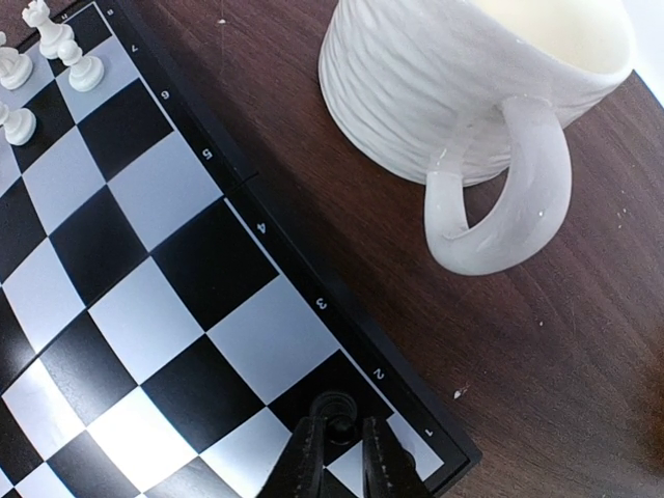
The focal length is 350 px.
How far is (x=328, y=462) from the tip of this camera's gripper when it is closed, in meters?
0.025

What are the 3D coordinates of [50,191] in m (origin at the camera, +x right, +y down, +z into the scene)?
(-0.109, -0.021, 0.102)

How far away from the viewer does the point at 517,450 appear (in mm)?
137

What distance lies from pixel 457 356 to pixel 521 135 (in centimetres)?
9.8

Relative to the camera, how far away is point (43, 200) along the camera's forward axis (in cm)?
10.1

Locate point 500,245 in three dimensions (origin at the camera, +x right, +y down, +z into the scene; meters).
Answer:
(0.041, 0.000, 0.082)

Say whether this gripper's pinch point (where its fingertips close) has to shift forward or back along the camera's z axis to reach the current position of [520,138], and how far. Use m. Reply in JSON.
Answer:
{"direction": "back", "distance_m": 0.020}

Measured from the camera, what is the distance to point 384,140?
0.119m

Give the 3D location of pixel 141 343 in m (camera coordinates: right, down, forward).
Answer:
(-0.066, 0.033, 0.103)

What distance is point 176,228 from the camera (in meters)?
0.110

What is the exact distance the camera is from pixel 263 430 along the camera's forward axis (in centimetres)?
10.6

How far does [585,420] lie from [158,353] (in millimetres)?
212

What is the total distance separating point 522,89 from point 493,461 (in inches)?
6.15

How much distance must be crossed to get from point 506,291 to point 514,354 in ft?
0.098

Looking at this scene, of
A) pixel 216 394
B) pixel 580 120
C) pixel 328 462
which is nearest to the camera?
pixel 328 462

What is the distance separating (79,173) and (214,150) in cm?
5.4

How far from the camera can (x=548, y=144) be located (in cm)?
6.9

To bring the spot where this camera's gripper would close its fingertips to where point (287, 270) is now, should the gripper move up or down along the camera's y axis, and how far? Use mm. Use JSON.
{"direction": "up", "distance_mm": 47}

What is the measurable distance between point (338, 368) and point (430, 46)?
3.93 inches

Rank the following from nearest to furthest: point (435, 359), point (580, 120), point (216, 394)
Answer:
1. point (216, 394)
2. point (435, 359)
3. point (580, 120)

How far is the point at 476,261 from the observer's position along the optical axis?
9.3 cm

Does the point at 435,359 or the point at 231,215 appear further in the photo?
the point at 435,359

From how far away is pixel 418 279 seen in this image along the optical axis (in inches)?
5.44

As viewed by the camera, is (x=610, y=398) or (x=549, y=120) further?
(x=610, y=398)

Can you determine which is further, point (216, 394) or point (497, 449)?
point (497, 449)

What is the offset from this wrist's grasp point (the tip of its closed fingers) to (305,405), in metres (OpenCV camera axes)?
(-0.012, -0.001, 0.017)

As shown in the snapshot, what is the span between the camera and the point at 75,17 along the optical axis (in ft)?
0.360
